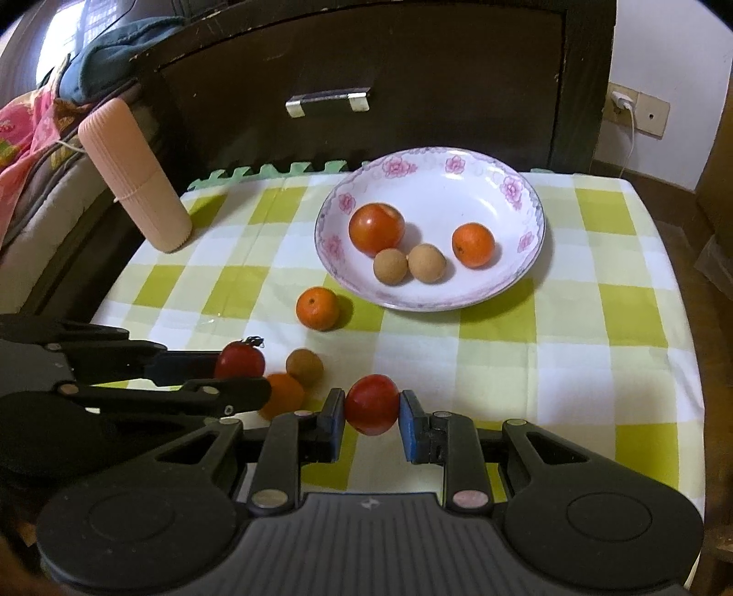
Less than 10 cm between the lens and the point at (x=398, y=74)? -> No
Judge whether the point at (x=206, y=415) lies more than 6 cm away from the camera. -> Yes
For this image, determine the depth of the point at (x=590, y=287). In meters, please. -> 0.229 m
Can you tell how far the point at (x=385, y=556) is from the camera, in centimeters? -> 4.3 cm
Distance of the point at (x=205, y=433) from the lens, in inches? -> 3.2 in
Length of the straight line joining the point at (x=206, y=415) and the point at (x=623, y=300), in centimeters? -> 28.7 cm
